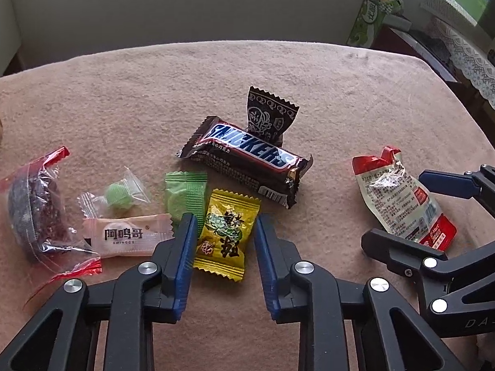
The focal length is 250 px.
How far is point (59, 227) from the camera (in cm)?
10.2
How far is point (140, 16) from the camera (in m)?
0.57
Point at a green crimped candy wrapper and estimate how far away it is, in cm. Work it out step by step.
Pixel: (185, 196)
Edge pixels: (164, 201), (206, 202)
Span in the image = √((206 − 164)² + (202 − 201)²) = 42 px
Physical span ≈ 2.3 cm
Depth = focal length × physical span / span in the image = 250 × 2.3 / 42 = 13.7 cm
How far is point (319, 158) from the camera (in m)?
0.17
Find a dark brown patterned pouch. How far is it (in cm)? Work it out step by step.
Pixel: (269, 118)
Edge pixels: (247, 107), (289, 126)
Span in the image = √((289 − 247)² + (126 − 107)²) = 46 px
Physical span ≈ 2.6 cm
Depth = focal length × physical span / span in the image = 250 × 2.6 / 46 = 14.1 cm
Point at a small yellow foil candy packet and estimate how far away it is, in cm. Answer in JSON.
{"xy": [225, 238], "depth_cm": 11.8}
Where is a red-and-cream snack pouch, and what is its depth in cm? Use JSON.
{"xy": [402, 199], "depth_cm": 14.3}
